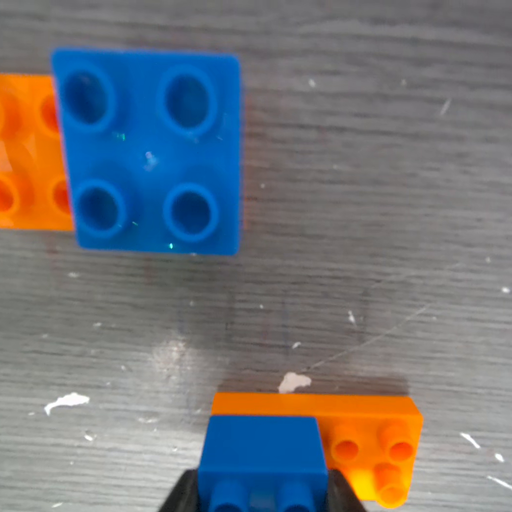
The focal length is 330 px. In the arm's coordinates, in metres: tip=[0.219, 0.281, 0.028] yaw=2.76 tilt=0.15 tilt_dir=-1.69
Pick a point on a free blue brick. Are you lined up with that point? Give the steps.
Free blue brick: pixel (264, 471)
Going straight down, the gripper lands at: (276, 483)
Gap right in the image ≈ -0.003 m
Gap up in the image ≈ 0.013 m
Image right, in the arm's axes = (cos(yaw), sin(yaw)) = (cos(2.76), sin(2.76)) = (-0.928, 0.372)
Image up, in the arm's axes = (-sin(yaw), cos(yaw)) = (-0.372, -0.928)
Move = gap right × image right + gap up × image up = -0.003 × (-0.928, 0.372) + 0.013 × (-0.372, -0.928) = (-0.002, -0.013) m
Goal = tip + move = (0.219, 0.281) + (-0.002, -0.013) = (0.217, 0.268) m
Distance to move = √((-0.002)² + (-0.013)²) = 0.013 m
Lined up (within 0.02 m)? 0.013 < 0.02, so yes
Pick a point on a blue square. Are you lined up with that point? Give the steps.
Blue square: pixel (146, 107)
Going straight down, the gripper lands at: (276, 483)
Gap right in the image ≈ -0.022 m
Gap up in the image ≈ 0.088 m
Image right, in the arm's axes = (cos(yaw), sin(yaw)) = (cos(2.76), sin(2.76)) = (-0.928, 0.372)
Image up, in the arm's axes = (-sin(yaw), cos(yaw)) = (-0.372, -0.928)
Move = gap right × image right + gap up × image up = -0.022 × (-0.928, 0.372) + 0.088 × (-0.372, -0.928) = (-0.012, -0.090) m
Goal = tip + move = (0.219, 0.281) + (-0.012, -0.090) = (0.207, 0.191) m
Distance to move = √((-0.012)² + (-0.090)²) = 0.091 m
Lined up (within 0.02 m)? 0.091 ≥ 0.02, so no
